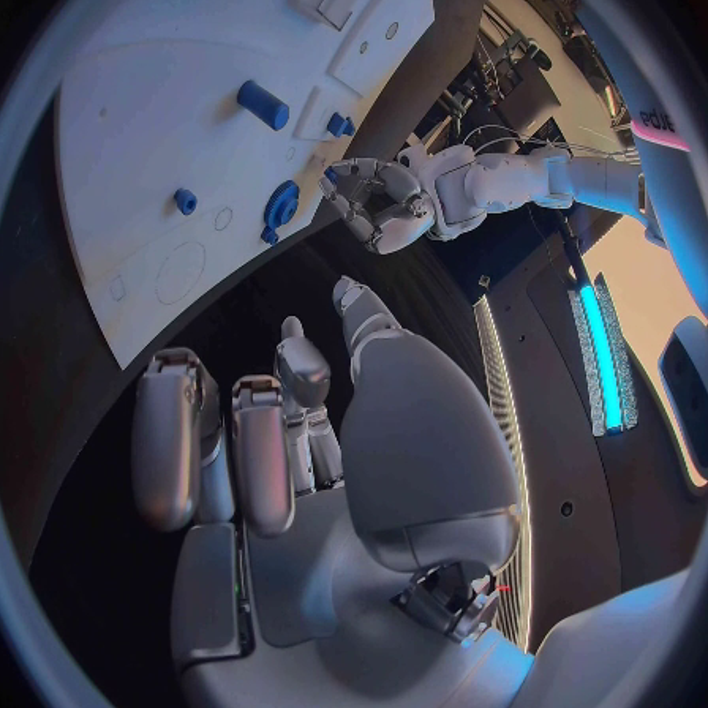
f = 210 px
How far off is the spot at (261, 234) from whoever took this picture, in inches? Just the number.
10.8
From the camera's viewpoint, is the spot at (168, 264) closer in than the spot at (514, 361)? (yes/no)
yes
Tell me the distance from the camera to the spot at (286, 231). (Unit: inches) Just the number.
14.0
